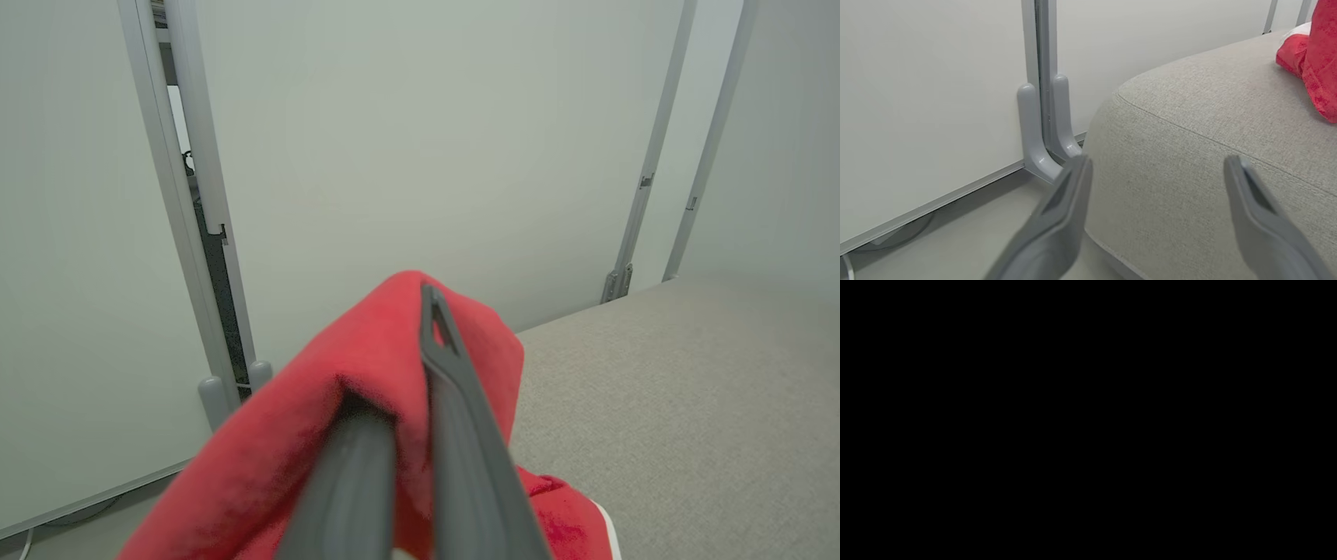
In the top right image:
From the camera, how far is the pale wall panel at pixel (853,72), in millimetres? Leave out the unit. 517
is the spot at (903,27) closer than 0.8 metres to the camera Yes.
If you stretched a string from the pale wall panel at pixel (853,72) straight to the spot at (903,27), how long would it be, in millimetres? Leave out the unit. 85
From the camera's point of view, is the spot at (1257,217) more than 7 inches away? No.
